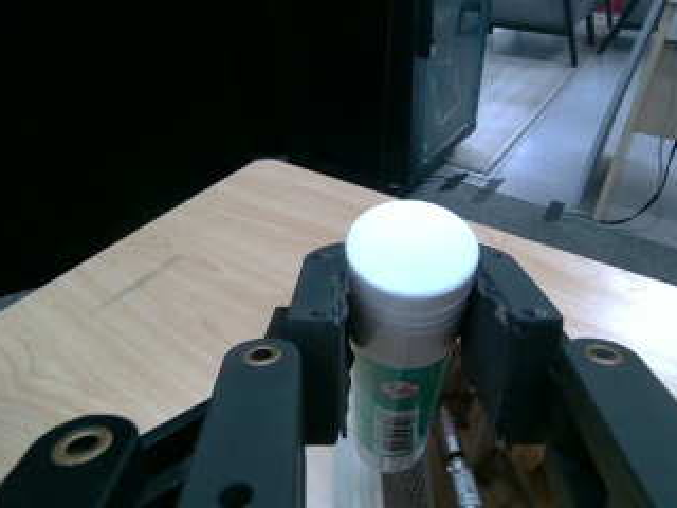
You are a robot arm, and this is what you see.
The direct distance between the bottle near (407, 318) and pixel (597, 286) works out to 0.37 meters.
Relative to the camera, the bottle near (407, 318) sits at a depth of 0.08 meters.
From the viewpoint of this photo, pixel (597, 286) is 0.39 meters away.
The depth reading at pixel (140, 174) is 1.17 meters.
